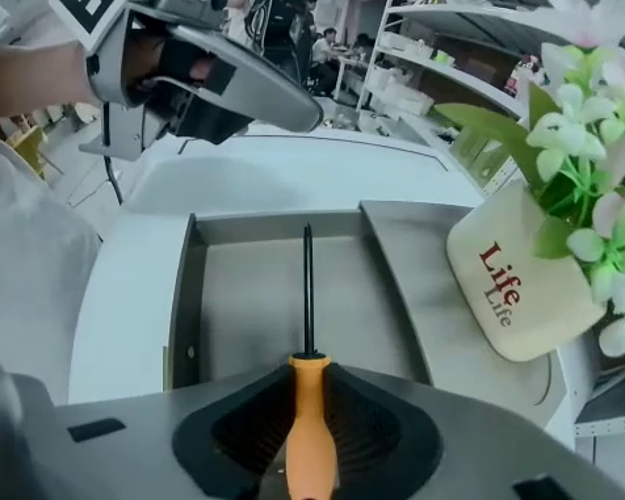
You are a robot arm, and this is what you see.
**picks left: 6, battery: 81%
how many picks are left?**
There are 6 picks left.

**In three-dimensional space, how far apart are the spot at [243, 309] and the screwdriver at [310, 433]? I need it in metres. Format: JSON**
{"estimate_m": 0.096}

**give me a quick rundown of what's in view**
A gripper with black fingers is in the foreground, over a white surface with a shallow grey recessed tray. A cream pot marked "Life" with white and green flowers is on the right, and an arm with a grey and black device is at the upper left. Behind that is a cluttered room with shelves and people in the distance.

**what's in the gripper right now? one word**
Screwdriver

